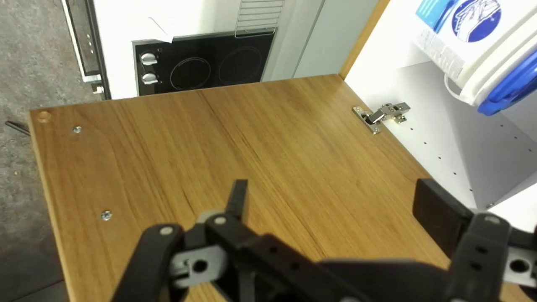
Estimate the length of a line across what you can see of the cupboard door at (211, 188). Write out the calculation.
Actual span ~ 47.3 cm
Edge pixels: (48, 205), (422, 167)
Span in the image = sqrt((422 - 48)**2 + (205 - 167)**2) = 376 px
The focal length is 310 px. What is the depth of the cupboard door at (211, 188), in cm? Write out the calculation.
Distance = focal length * actual span / span in the image = 310 * 47.3 / 376 = 39.0 cm
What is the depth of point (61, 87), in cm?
204.0
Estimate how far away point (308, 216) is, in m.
0.345
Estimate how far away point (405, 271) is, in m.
0.092
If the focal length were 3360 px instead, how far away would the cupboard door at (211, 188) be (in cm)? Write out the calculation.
Distance = focal length * actual span / span in the image = 3360 * 47.3 / 376 = 422.7 cm
